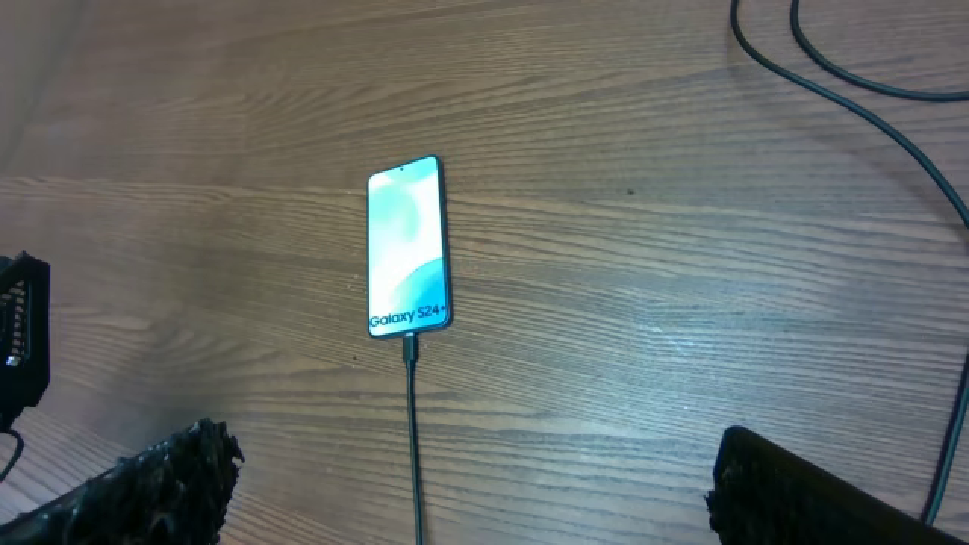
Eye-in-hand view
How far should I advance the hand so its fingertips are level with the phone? ~299 millimeters
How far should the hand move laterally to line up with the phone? 61 millimeters left
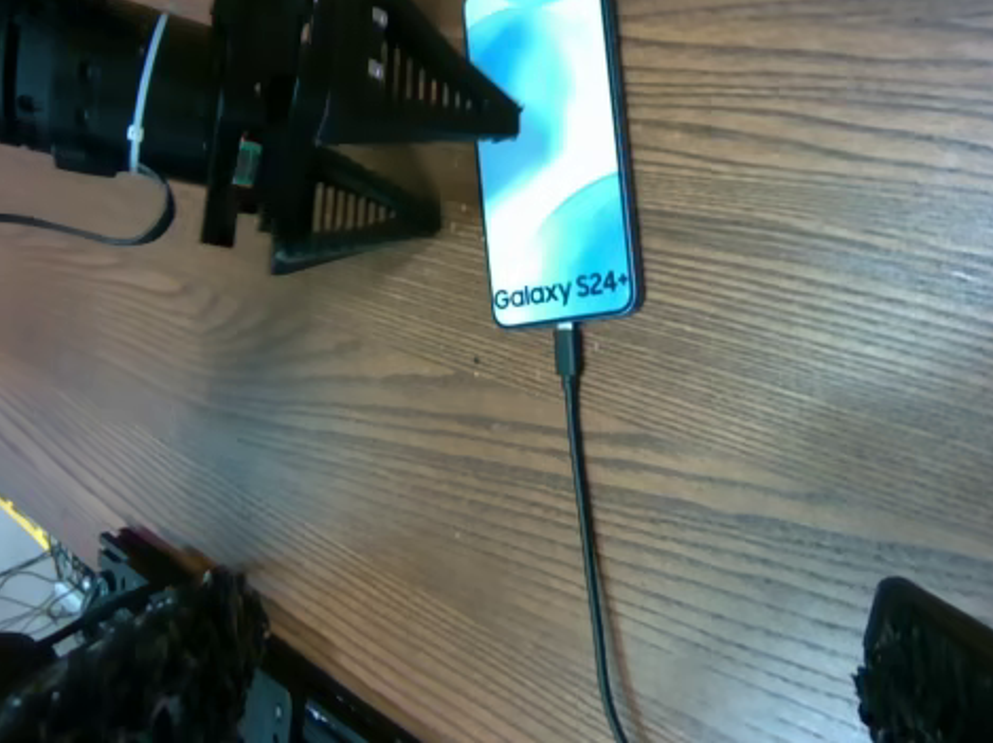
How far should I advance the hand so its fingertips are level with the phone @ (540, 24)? ~255 millimeters
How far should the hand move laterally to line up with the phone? 14 millimeters left
